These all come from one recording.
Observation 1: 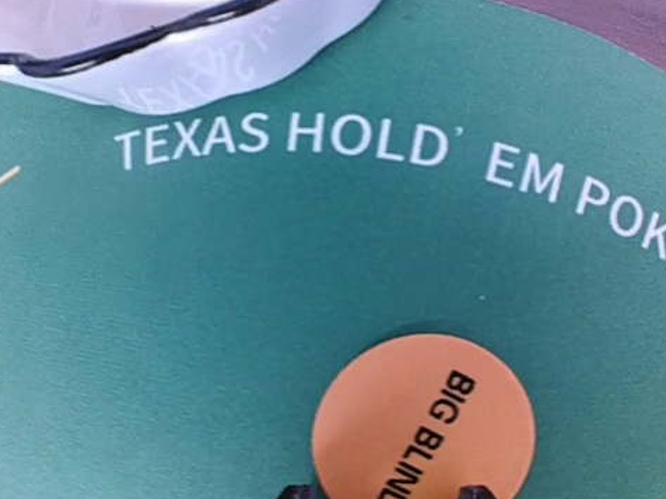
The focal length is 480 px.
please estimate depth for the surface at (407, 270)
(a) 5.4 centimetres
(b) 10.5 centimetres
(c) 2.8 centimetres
(b) 10.5 centimetres
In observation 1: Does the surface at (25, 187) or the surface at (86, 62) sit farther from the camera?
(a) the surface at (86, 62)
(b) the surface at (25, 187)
(b) the surface at (25, 187)
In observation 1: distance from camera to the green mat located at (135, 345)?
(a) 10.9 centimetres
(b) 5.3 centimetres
(a) 10.9 centimetres
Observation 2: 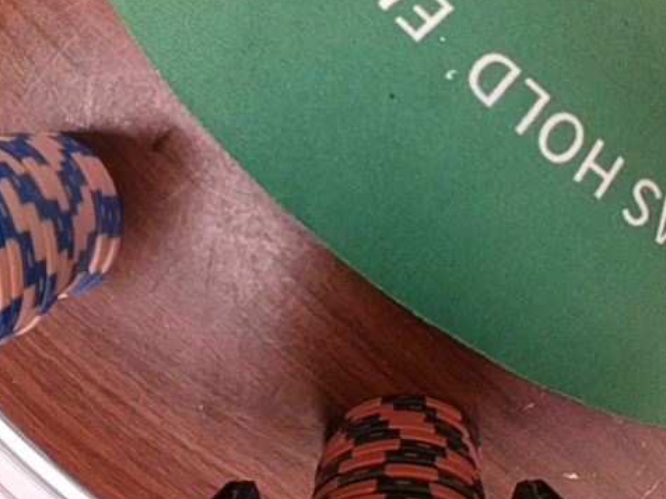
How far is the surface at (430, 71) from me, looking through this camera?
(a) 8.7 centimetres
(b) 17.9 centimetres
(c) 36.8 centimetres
(a) 8.7 centimetres
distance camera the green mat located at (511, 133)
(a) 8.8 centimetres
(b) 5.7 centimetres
(a) 8.8 centimetres
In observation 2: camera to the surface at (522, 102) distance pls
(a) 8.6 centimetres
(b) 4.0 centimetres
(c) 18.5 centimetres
(a) 8.6 centimetres
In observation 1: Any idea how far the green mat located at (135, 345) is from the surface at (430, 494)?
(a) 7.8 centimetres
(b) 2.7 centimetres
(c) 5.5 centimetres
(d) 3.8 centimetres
(a) 7.8 centimetres
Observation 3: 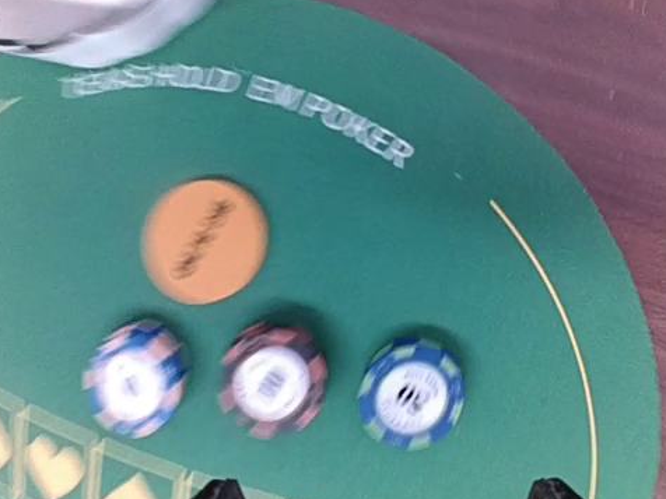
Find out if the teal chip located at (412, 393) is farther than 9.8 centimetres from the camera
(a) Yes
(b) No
(a) Yes
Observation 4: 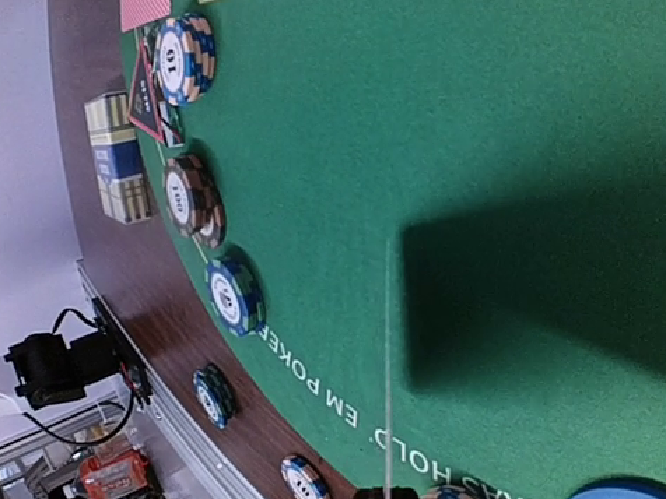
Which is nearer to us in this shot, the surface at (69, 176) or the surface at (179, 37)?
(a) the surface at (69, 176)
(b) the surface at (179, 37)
(b) the surface at (179, 37)
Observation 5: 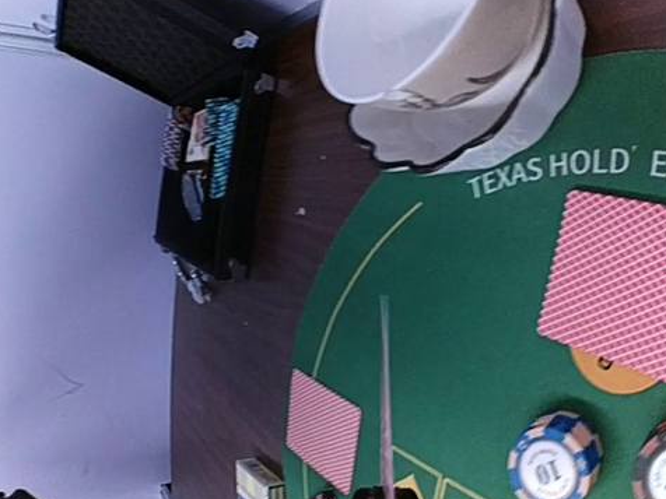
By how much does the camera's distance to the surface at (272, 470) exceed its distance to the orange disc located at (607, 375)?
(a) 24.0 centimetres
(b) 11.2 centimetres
(a) 24.0 centimetres
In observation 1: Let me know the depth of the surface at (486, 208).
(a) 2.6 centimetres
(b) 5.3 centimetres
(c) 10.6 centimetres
(c) 10.6 centimetres
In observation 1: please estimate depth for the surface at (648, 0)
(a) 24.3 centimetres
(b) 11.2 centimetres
(b) 11.2 centimetres
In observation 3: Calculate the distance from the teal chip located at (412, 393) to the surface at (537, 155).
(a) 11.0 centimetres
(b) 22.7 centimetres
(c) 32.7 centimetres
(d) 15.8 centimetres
(a) 11.0 centimetres
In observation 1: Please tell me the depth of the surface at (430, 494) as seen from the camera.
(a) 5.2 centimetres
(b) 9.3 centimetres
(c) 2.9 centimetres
(b) 9.3 centimetres
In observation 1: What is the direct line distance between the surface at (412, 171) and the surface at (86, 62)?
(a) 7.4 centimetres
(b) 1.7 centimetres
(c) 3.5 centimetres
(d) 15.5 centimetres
(a) 7.4 centimetres
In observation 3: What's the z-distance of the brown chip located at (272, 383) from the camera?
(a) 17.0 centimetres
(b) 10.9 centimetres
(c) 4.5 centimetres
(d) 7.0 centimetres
(a) 17.0 centimetres
